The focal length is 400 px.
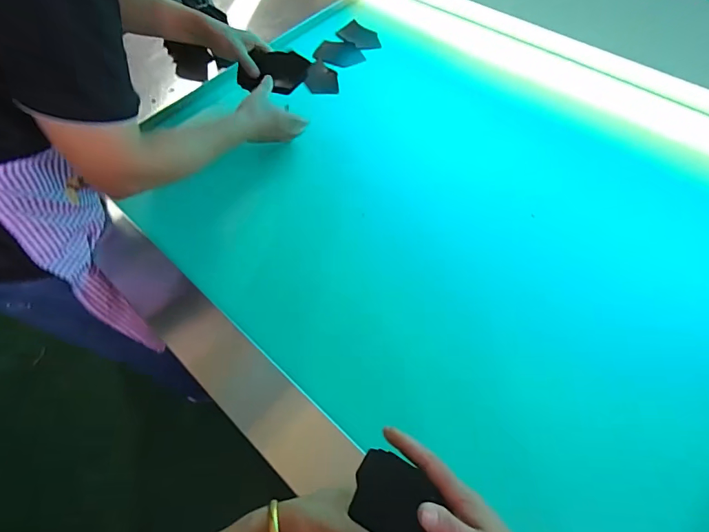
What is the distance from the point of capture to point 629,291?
77.3 cm

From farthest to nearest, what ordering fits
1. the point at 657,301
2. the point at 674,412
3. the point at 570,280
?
the point at 570,280 → the point at 657,301 → the point at 674,412

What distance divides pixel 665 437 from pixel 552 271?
0.344m

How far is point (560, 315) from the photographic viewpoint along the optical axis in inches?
32.39

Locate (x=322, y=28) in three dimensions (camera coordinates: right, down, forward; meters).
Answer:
(-0.089, -0.661, 1.122)

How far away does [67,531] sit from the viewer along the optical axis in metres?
1.351

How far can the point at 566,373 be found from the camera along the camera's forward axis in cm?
78.7

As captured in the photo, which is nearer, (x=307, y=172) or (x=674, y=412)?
(x=674, y=412)

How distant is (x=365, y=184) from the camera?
0.936 m

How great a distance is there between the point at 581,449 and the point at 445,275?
421 millimetres

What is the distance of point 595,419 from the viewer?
72.7 centimetres

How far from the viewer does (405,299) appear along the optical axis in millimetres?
942

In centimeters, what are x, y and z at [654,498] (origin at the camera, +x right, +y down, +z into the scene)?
(45.2, 35.1, 60.2)

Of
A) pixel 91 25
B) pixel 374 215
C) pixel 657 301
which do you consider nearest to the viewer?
pixel 91 25

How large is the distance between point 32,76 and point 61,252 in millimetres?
304

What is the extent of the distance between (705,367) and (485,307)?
376 mm

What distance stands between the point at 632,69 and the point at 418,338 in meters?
0.834

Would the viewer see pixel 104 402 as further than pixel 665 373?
Yes

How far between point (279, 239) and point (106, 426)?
3.925ft

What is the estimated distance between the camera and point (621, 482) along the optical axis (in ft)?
2.150

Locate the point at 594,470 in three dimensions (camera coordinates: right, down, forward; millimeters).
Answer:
(417, 355, 694)

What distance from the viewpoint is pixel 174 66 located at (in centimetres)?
102.5

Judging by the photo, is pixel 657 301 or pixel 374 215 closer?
pixel 657 301
